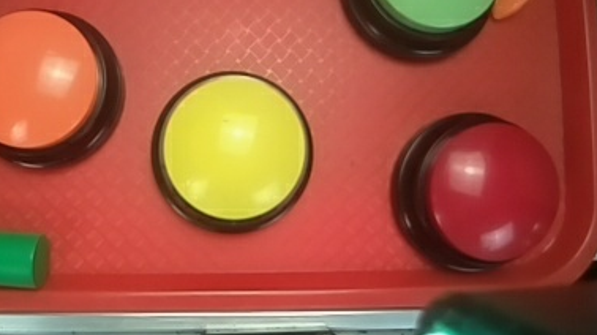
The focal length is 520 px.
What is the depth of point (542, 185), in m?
0.27
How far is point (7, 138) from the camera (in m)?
0.26
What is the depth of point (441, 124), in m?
0.28
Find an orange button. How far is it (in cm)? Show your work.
Position in the image: (32, 76)
Edge pixels: (32, 11), (32, 147)
Apparent size = 147 − 11 = 136 px
True size ≈ 6.9 cm
Distance = focal length × true size ÷ apparent size = 520 × 6.9 ÷ 136 = 26.4 cm
